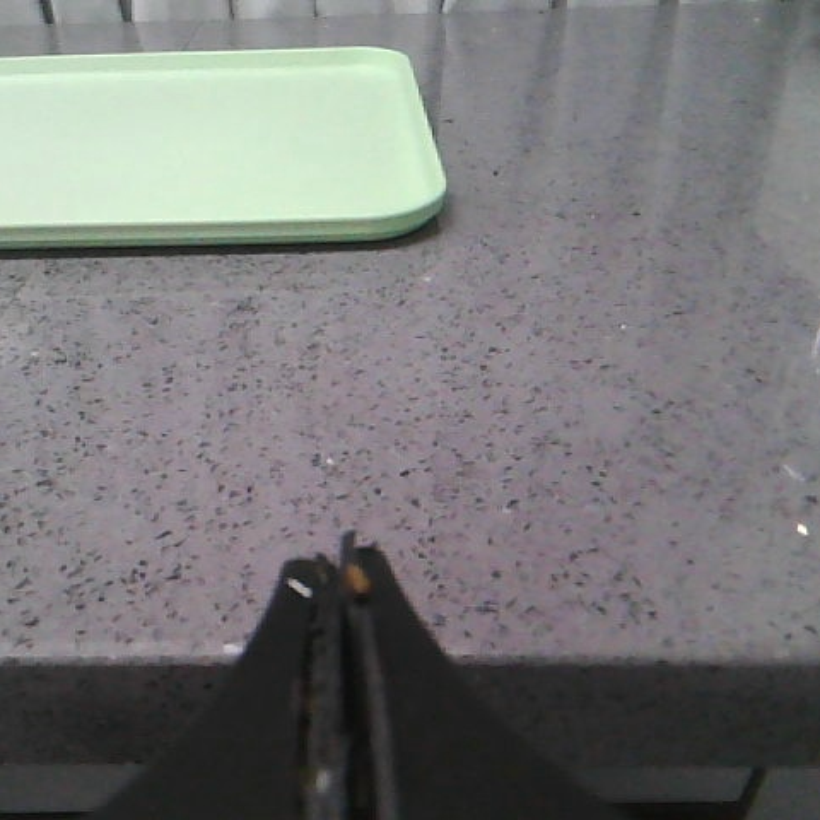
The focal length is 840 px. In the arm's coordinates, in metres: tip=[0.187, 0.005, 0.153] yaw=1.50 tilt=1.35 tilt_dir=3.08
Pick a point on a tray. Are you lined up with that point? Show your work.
Tray: pixel (106, 144)
Going straight down, the gripper lands at: (361, 815)
Error right in the picture: about -0.113 m
Error up in the picture: about 0.343 m
Picture right, in the arm's axes = (cos(yaw), sin(yaw)) = (cos(1.50), sin(1.50)) = (0.071, 0.997)
Picture up, in the arm's axes = (-sin(yaw), cos(yaw)) = (-0.997, 0.071)
Move = error right * picture right + error up * picture up = -0.113 * (0.071, 0.997) + 0.343 * (-0.997, 0.071) = (-0.350, -0.088) m
Target = tip + move = (0.187, 0.005) + (-0.350, -0.088) = (-0.163, -0.083) m
Length of the move = sqrt((-0.350)^2 + (-0.088)^2) = 0.361 m
Lined up (within 0.02 m)? 0.361 >= 0.02, so no
